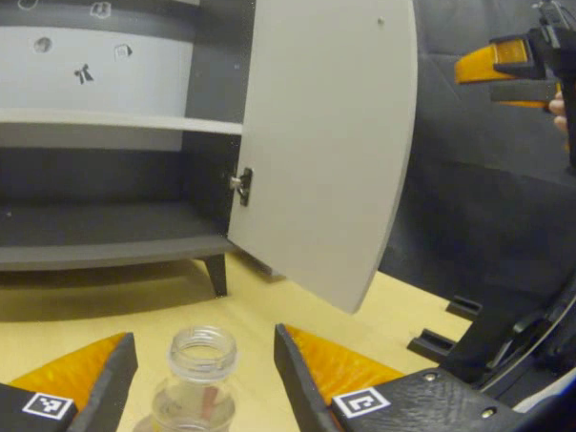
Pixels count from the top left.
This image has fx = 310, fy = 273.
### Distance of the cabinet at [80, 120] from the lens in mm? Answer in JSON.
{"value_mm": 274}

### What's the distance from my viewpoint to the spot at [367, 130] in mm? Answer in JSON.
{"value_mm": 296}

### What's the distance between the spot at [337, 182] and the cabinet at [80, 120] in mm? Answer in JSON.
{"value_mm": 307}

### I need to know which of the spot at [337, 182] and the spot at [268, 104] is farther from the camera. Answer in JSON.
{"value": "spot at [268, 104]"}

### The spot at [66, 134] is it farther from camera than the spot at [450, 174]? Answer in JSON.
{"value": false}

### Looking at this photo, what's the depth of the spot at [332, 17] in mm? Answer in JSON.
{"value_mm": 293}

